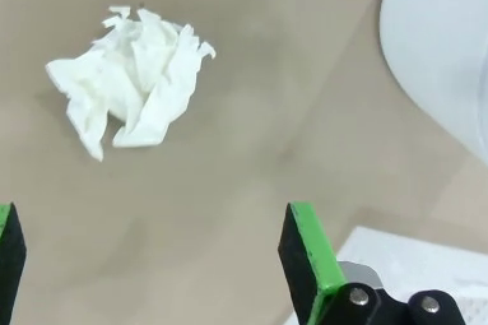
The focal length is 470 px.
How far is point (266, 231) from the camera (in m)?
0.29
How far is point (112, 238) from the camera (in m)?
0.28
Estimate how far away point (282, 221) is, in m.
0.29
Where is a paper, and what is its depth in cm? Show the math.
Pixel: (135, 77)
Opposite edges: (76, 128), (190, 25)
Size in the image = √((190 − 76)² + (128 − 25)²) = 154 px
Physical size ≈ 7.6 cm
Depth = focal length × physical size / size in the image = 470 × 7.6 / 154 = 23.2 cm
